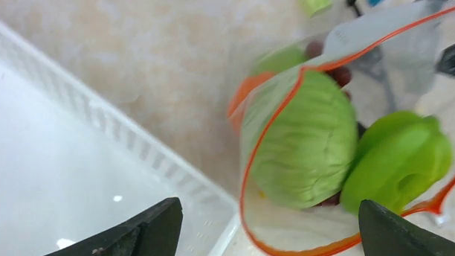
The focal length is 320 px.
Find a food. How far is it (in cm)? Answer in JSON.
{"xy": [403, 161], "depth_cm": 19.7}
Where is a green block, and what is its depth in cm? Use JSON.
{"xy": [318, 8], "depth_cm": 44.0}
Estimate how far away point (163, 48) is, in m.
0.363
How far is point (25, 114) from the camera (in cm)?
30.0
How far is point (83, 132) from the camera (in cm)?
31.6
